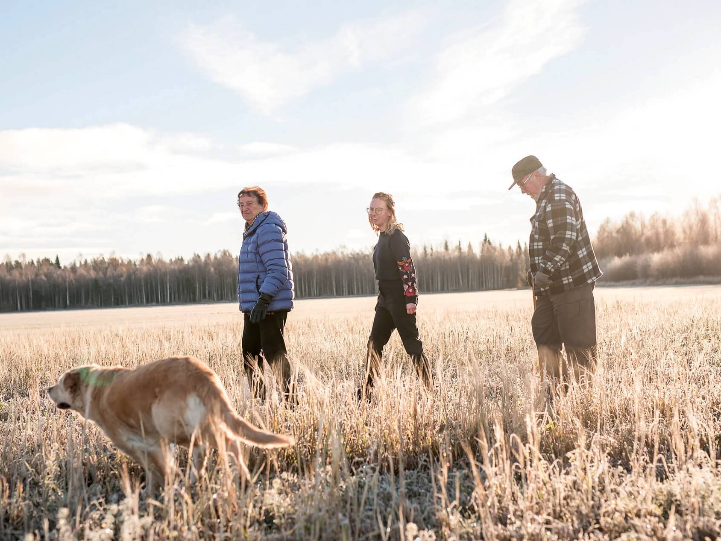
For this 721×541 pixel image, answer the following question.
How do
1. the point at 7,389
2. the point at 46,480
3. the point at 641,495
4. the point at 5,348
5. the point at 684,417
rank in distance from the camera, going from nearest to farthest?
the point at 641,495
the point at 46,480
the point at 684,417
the point at 7,389
the point at 5,348

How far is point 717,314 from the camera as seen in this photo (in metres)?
11.2

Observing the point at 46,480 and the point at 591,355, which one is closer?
the point at 46,480

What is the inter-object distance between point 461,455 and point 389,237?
105 inches

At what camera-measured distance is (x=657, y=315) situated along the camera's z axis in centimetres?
1213

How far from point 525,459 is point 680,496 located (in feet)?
3.01

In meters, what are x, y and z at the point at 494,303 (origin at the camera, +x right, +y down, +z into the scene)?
(7.45, 1.82, 29.22)

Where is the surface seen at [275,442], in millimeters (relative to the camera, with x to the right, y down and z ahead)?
(-416, 846, 2574)

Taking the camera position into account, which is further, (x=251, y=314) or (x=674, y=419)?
(x=251, y=314)

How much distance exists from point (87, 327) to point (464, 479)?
20.1 m

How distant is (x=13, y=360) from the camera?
8786 millimetres

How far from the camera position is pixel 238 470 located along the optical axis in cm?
287

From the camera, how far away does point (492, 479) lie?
2.80 metres

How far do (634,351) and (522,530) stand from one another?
16.5ft

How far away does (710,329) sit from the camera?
919 centimetres

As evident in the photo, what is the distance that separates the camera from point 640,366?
5349mm

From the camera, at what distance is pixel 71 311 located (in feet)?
199

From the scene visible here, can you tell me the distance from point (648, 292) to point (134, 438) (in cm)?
4095

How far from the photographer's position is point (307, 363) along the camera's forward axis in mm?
7386

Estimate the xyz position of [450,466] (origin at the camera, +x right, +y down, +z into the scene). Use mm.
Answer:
(605, 1317, 3542)

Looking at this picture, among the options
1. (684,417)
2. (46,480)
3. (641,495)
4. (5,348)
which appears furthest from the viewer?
(5,348)

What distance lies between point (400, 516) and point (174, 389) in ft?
4.52

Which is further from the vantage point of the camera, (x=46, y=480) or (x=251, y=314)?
(x=251, y=314)
